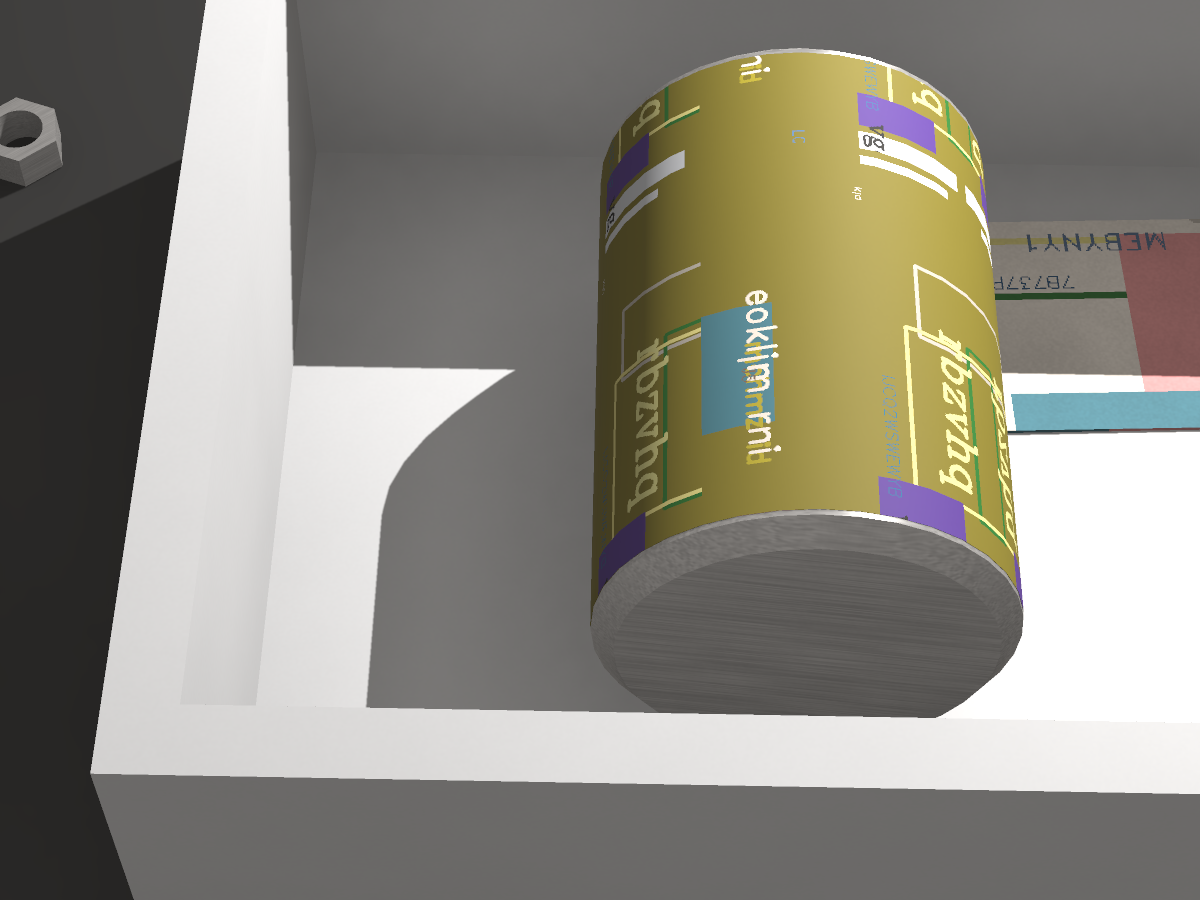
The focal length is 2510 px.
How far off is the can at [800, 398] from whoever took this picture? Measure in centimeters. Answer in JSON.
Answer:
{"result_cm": 41.4}
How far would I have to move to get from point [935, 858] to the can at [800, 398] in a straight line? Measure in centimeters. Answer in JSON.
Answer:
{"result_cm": 7.8}
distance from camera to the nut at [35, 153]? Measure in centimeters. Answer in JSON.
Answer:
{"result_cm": 53.5}
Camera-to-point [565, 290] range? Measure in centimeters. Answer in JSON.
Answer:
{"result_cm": 52.1}
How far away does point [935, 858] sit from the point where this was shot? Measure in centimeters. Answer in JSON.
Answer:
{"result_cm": 39.5}
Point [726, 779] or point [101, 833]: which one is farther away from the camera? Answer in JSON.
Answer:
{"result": "point [101, 833]"}
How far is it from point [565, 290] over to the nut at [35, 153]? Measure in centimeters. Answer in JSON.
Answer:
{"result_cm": 11.8}
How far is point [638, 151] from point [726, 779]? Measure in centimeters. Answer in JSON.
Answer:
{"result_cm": 13.8}
